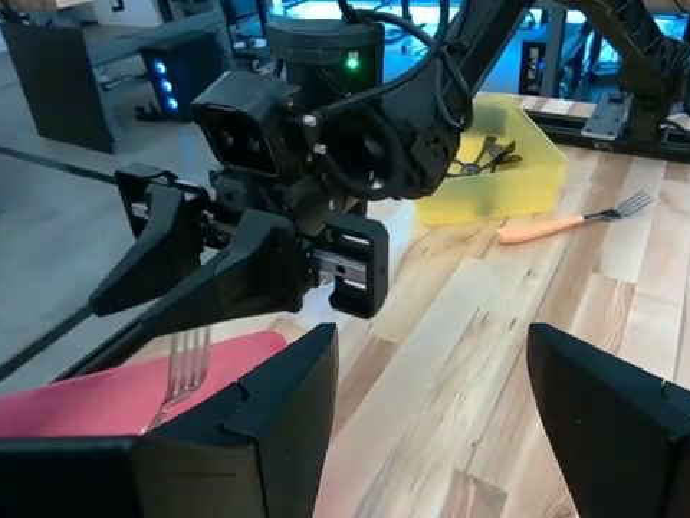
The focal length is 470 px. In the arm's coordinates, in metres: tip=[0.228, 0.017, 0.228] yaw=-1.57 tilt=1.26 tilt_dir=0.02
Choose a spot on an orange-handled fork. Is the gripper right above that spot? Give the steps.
Orange-handled fork: at (515, 235)
Where the gripper would land: below the image
Error right in the image ≈ 0.121 m
Error up in the image ≈ 0.365 m
Image right, in the arm's axes = (cos(yaw), sin(yaw)) = (cos(-1.57), sin(-1.57)) = (0.001, -1.000)
Image up, in the arm's axes = (-sin(yaw), cos(yaw)) = (1.000, 0.001)
Move = error right × image right + error up × image up = 0.121 × (0.001, -1.000) + 0.365 × (1.000, 0.001) = (0.365, -0.121) m
New position = tip + move = (0.228, 0.017) + (0.365, -0.121) = (0.593, -0.104) m
Length of the move = √(0.365² + (-0.121)²) = 0.385 m
Lined up (within 0.02 m)? 0.385 ≥ 0.02, so no
